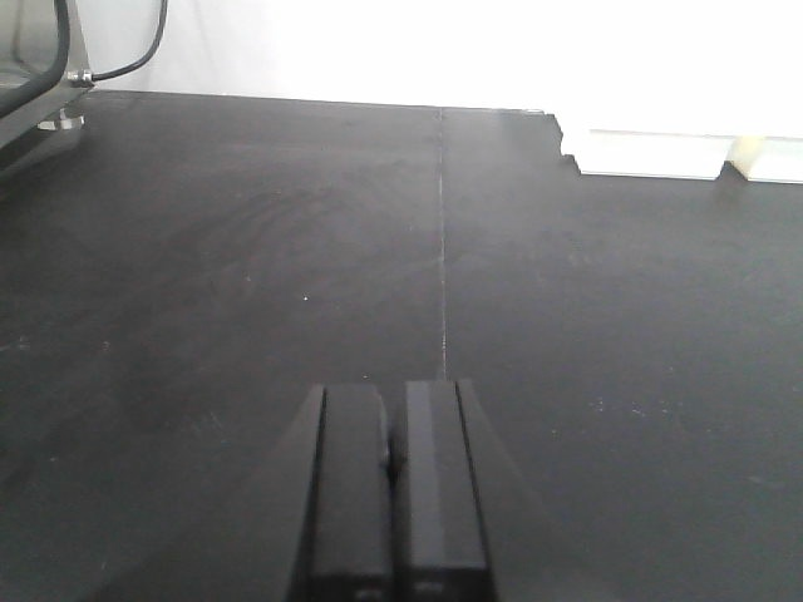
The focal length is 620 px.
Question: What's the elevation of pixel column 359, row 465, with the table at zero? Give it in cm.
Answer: about 16.5 centimetres

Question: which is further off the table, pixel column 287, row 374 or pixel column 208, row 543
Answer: pixel column 208, row 543

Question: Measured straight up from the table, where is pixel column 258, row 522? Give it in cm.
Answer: about 17.1 centimetres

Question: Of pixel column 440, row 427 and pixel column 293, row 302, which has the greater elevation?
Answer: pixel column 440, row 427

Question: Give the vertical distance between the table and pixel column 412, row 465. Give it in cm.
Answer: about 16.6 centimetres

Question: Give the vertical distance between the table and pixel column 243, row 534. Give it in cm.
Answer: about 17.2 centimetres

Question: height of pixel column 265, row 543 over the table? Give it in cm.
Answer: about 17.3 centimetres

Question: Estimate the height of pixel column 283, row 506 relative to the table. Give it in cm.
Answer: about 17.0 centimetres

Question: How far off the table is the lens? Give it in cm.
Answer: about 23.7 centimetres

